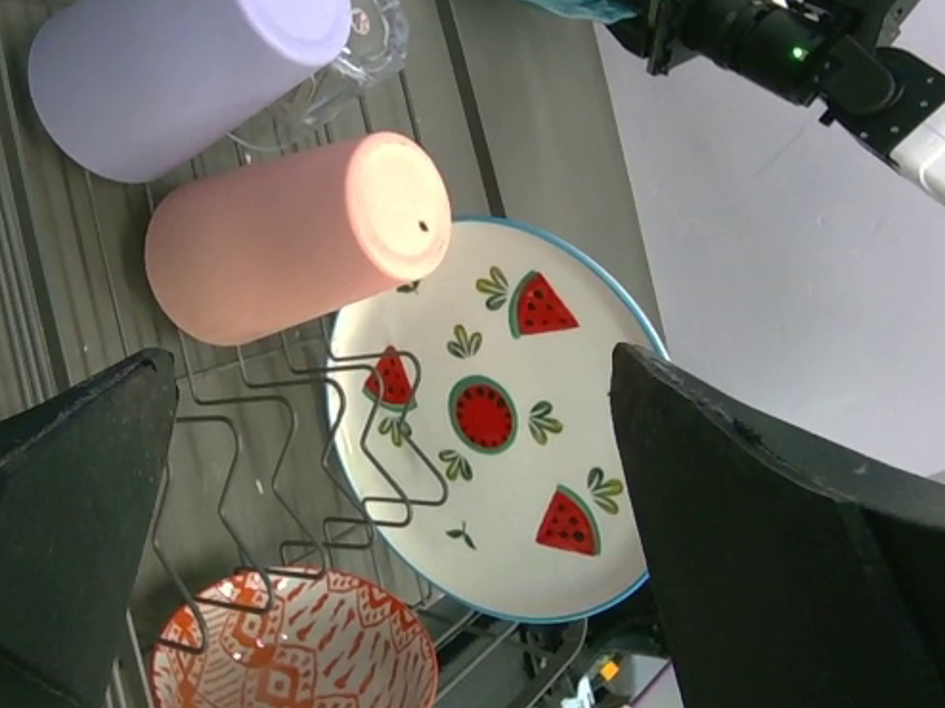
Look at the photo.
- To get to the pink cup in this view, which way must the white plate at pixel <530, 538> slide, left or right?
- Left.
- quick one: in the image, would the white plate at pixel <530, 538> go down or up to get to the pink cup?
- Up.
